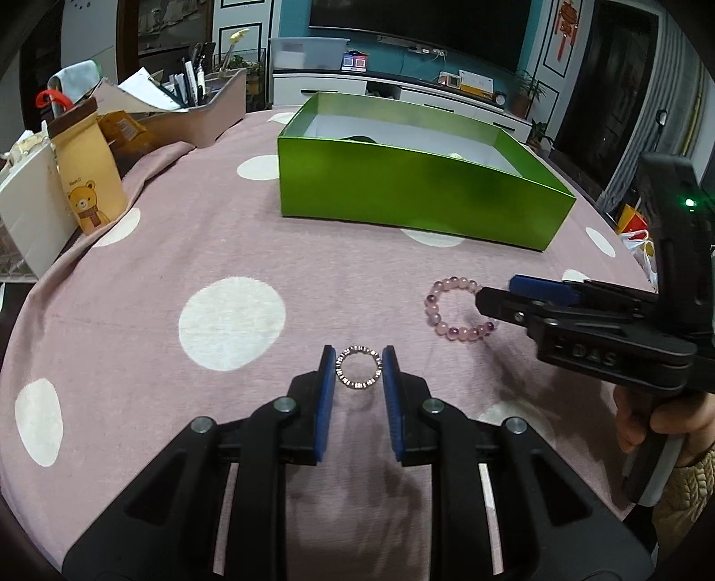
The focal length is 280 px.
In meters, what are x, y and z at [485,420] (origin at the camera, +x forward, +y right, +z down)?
(0.132, 0.074, 0.080)

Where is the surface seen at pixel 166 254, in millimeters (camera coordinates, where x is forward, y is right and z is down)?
(182, -154, -23)

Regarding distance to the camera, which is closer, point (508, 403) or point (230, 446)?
point (230, 446)

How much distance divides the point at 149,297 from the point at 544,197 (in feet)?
1.090

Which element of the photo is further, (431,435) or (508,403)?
(508,403)

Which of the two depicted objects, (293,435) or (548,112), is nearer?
(293,435)

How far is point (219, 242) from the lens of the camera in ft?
0.650

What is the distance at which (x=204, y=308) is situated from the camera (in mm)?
158

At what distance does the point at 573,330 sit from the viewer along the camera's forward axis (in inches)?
3.42

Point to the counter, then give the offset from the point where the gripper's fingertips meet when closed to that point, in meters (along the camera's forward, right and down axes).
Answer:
(170, 250), offset (0.055, -0.152, -0.061)

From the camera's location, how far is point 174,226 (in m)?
0.204

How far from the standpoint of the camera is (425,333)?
0.552 feet

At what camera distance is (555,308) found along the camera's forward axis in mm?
110

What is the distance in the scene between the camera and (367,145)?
177 mm

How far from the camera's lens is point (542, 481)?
0.148 ft

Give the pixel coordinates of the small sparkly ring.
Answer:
[359, 368]

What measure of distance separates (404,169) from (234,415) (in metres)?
0.195

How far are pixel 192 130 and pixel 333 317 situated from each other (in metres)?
0.351

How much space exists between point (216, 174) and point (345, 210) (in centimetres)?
17.0
